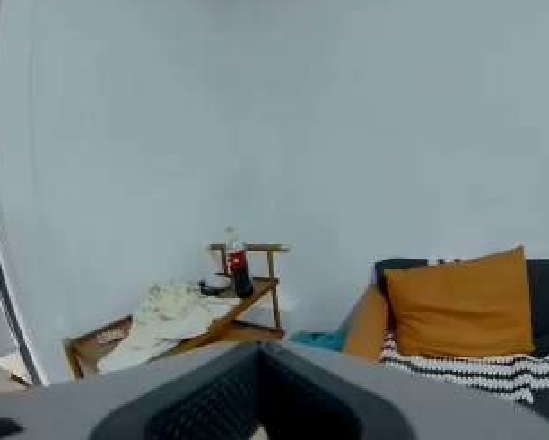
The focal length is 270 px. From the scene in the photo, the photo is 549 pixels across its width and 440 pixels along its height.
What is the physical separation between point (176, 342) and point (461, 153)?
115.2cm

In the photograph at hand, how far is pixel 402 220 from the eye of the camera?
1076 millimetres

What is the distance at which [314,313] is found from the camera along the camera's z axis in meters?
1.323

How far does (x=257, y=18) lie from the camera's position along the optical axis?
118.5 cm

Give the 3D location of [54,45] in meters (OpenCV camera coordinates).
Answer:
(-0.598, -0.476, 0.531)

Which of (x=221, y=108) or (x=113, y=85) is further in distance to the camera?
(x=221, y=108)

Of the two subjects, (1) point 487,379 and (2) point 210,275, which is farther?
(2) point 210,275

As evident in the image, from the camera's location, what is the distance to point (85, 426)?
4.8 cm

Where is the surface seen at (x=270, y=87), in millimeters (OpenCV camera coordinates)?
(-17, -643, 1230)

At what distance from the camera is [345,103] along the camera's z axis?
3.596ft

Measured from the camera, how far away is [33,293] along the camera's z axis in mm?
521

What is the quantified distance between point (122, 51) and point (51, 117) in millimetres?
352

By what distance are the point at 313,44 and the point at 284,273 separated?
1.112 m

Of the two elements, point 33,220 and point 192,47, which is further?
point 192,47

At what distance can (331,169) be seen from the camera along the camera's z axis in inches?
46.37

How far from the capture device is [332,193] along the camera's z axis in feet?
3.915

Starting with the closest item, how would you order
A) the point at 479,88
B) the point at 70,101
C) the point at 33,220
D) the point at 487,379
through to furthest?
the point at 33,220, the point at 70,101, the point at 487,379, the point at 479,88

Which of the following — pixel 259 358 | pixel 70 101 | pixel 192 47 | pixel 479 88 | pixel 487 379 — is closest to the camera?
pixel 259 358

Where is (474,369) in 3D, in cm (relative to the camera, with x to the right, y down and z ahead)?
(66.0, 49.1, 72.6)

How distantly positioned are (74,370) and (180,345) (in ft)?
1.038

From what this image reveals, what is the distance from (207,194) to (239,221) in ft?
0.847

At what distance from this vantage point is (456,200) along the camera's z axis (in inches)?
38.01

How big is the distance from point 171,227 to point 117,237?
0.226 meters
